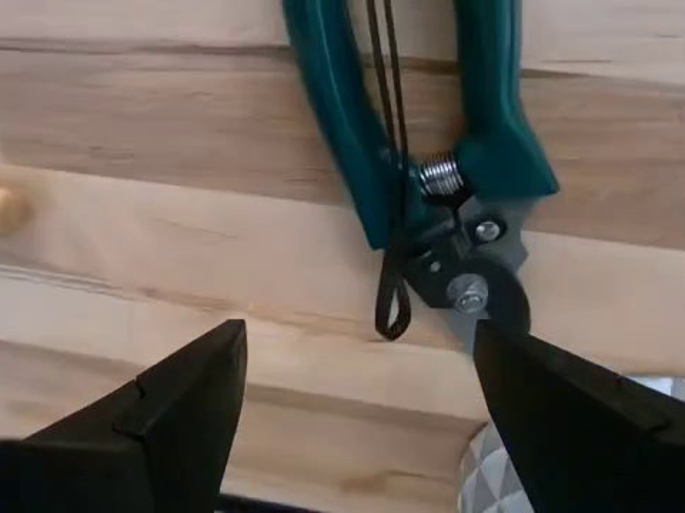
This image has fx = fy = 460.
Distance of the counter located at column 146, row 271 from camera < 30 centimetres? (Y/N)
Y.
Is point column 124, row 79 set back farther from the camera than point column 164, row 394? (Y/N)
Y.
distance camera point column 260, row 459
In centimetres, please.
20.9 centimetres.
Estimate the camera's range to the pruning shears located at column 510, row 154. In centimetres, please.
10.5 centimetres.
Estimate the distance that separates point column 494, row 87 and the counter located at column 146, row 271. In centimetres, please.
12.1 centimetres.
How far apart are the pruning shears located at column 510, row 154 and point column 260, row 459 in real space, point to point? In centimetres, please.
17.4 centimetres.
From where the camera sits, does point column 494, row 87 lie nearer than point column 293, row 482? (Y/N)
Y.
